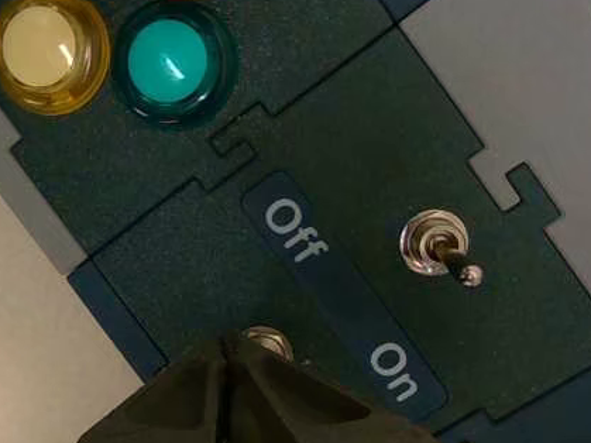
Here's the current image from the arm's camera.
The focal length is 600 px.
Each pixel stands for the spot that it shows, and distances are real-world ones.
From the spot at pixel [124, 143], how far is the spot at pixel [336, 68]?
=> about 5.8 cm
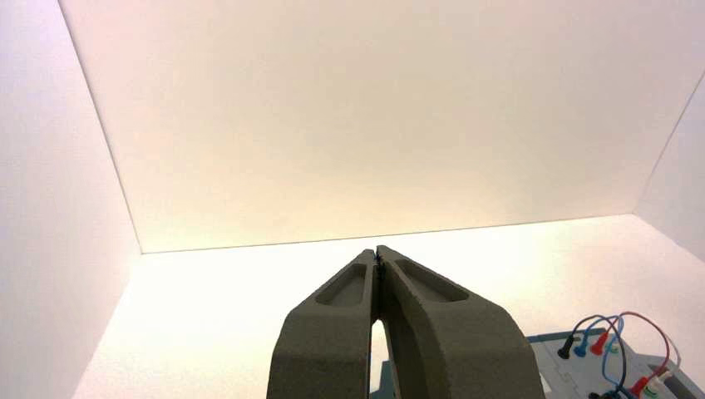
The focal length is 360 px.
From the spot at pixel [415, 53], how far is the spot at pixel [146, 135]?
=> about 41.9 cm
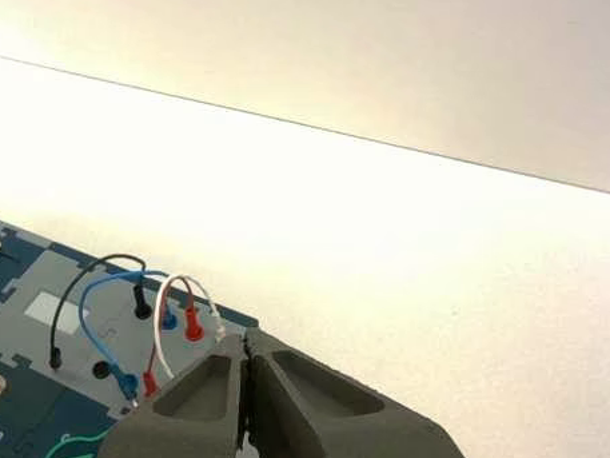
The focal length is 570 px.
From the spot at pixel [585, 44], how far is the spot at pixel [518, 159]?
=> about 13.3 cm
